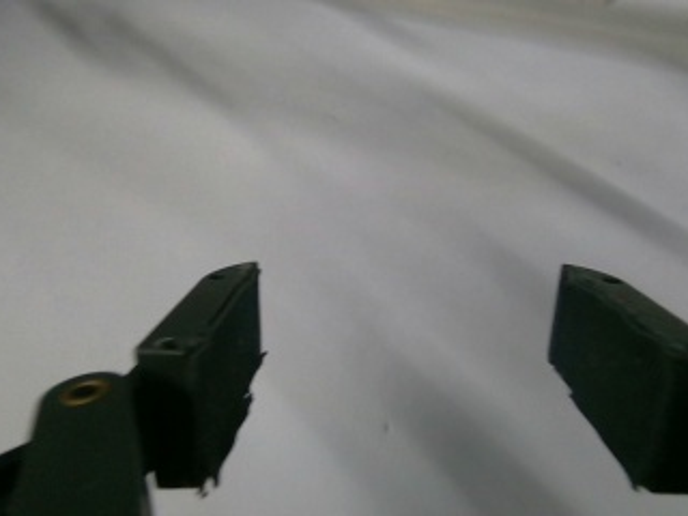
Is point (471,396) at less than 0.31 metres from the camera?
Yes
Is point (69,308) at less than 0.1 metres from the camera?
No
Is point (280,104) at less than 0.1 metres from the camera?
No
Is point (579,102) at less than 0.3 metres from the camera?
Yes
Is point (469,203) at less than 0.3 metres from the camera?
Yes
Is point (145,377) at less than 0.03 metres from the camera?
No
